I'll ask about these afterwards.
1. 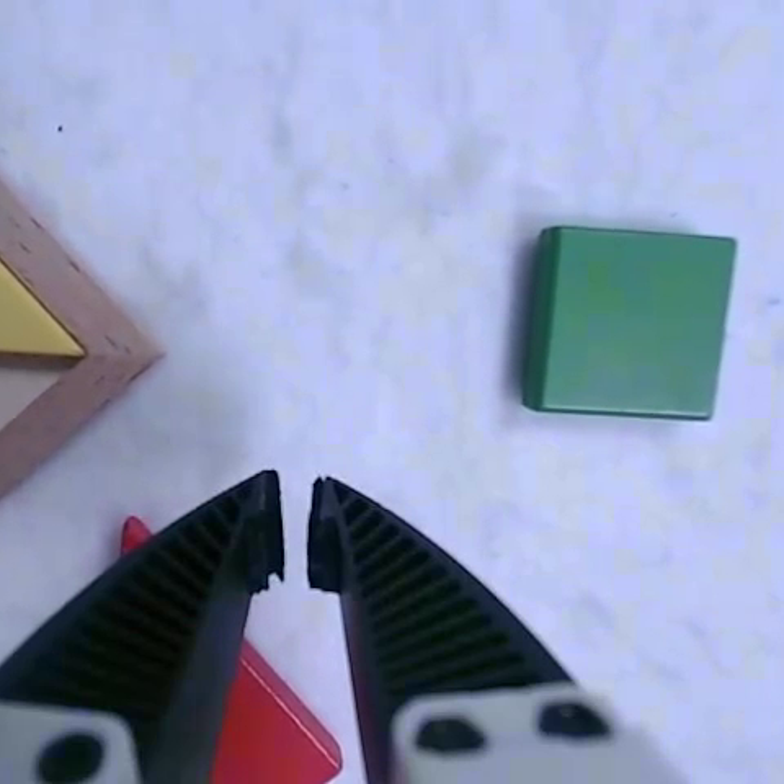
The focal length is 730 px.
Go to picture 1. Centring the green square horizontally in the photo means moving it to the left.
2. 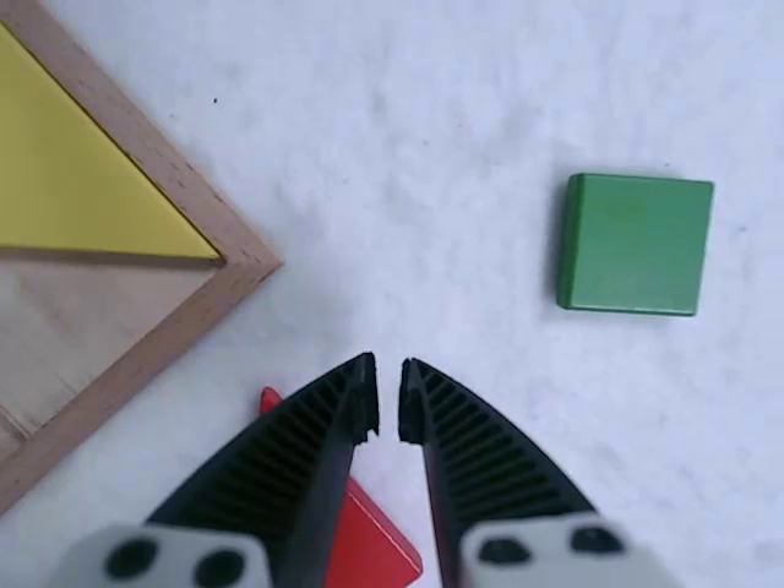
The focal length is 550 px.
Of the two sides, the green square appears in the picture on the right.
